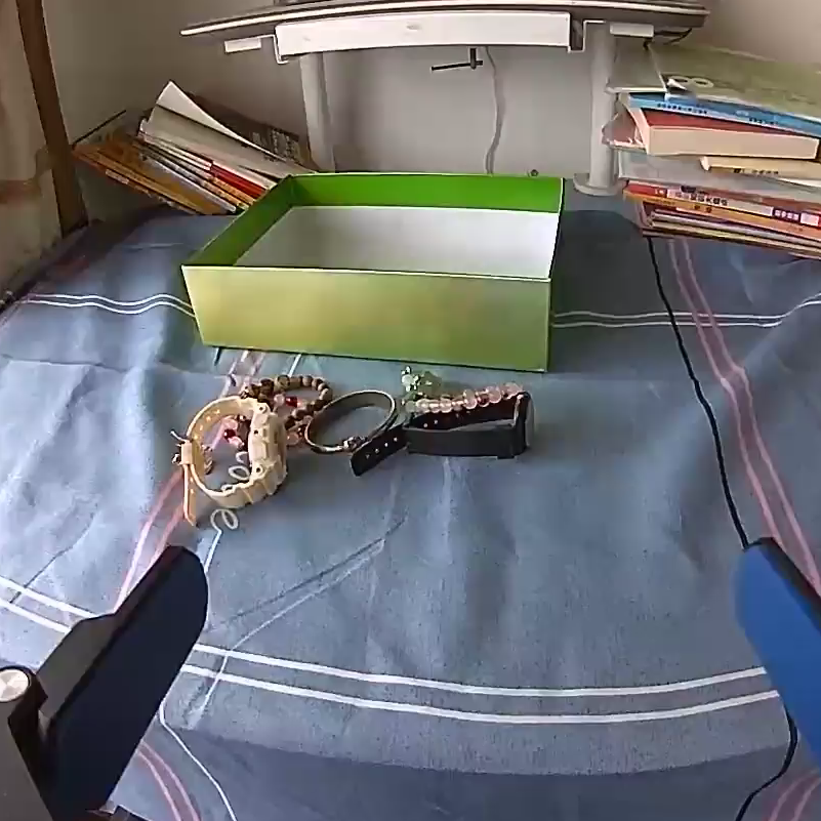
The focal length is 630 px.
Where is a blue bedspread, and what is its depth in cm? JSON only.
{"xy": [457, 675], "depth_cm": 25.9}
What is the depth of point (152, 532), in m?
0.322
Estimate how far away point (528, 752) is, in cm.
22.7
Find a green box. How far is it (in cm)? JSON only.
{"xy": [428, 236], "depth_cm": 58.6}
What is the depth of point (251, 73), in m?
0.747
